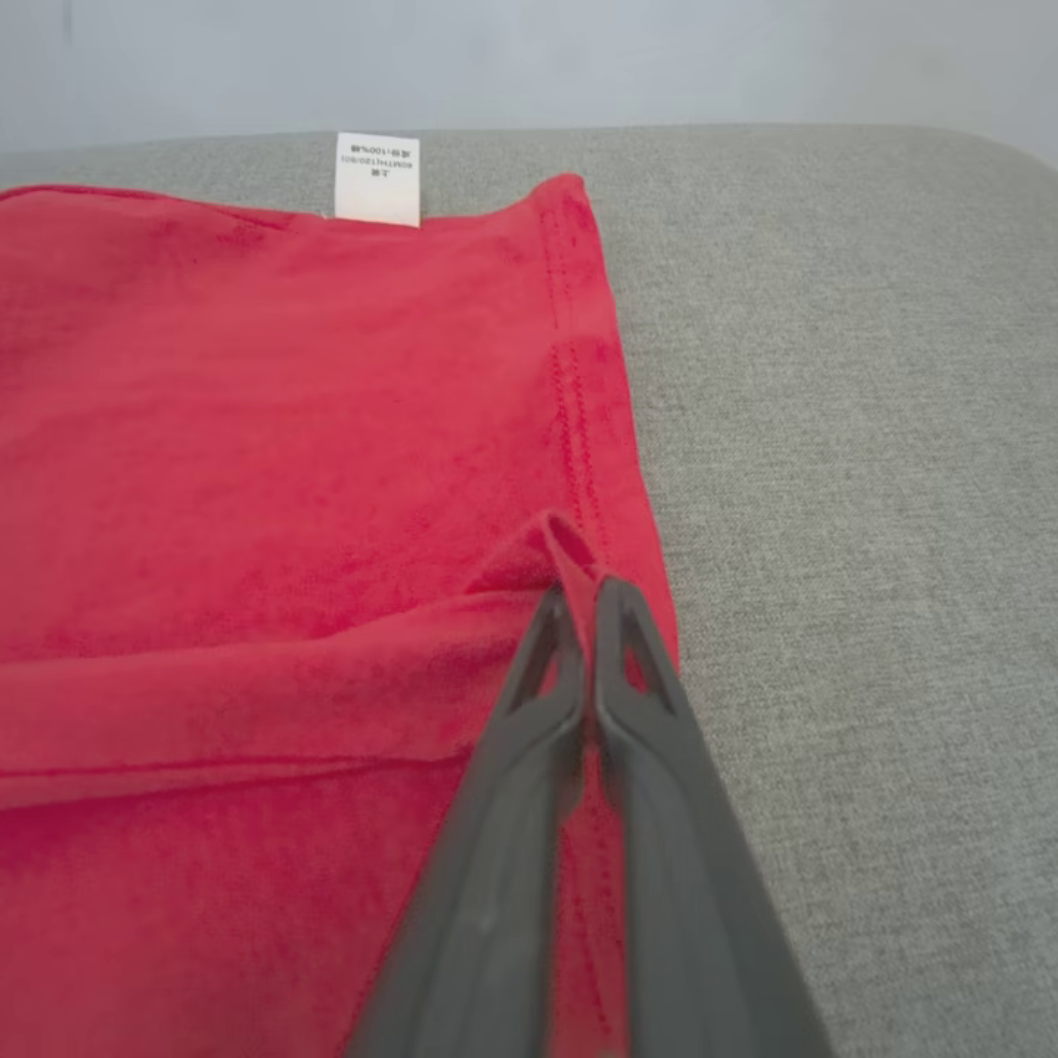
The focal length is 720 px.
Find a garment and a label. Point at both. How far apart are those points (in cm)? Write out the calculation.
Garment: pixel (118, 410), depth ~ 17.5 cm
Label: pixel (379, 181), depth ~ 22.4 cm
Offset across the image ~ 9.6 cm
Depth offset = 22.4 - 17.5 = 4.9 cm
Straight-line distance = sqrt(offset across the image**2 + depth offset**2) = sqrt(9.6**2 + 4.9**2) = 10.8 cm
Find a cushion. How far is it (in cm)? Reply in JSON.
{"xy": [997, 515], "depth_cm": 18.5}
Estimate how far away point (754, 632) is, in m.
0.158
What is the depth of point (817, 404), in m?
0.200
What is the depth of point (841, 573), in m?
0.169
